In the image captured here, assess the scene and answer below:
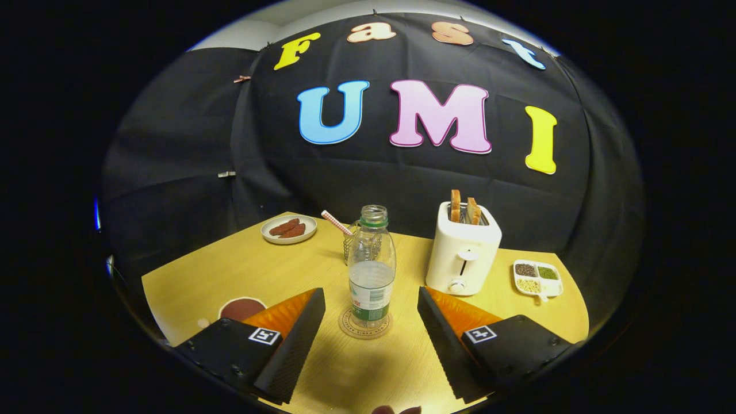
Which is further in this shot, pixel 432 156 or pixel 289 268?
pixel 432 156

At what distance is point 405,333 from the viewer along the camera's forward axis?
0.739ft

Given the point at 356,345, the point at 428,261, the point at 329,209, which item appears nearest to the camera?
the point at 356,345

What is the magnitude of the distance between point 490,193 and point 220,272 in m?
0.851

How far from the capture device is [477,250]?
0.263 m

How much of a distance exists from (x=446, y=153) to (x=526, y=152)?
291 mm

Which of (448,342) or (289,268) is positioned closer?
(448,342)

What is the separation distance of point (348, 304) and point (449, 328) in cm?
26.0

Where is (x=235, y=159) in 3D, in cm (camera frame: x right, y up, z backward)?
(-75.1, 34.3, -78.2)

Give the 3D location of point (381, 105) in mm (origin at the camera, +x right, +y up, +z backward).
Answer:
(28, 430, -547)

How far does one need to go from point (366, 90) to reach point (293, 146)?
16.14 inches

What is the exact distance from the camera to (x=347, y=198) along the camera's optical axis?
0.721 meters

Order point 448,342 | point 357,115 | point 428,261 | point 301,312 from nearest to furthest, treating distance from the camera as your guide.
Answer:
point 448,342 < point 301,312 < point 428,261 < point 357,115

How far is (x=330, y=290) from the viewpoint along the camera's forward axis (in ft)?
1.118

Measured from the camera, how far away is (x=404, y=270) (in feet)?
1.269

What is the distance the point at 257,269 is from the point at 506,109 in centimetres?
92.1

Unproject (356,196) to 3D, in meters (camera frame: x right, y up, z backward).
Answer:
(-0.064, 0.078, -0.703)

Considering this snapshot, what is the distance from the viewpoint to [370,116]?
574 millimetres

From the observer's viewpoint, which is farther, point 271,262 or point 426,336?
point 271,262

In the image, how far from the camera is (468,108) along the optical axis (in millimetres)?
453

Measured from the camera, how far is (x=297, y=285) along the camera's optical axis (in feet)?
1.154

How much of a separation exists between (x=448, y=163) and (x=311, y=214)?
2.010ft

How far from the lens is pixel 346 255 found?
452mm
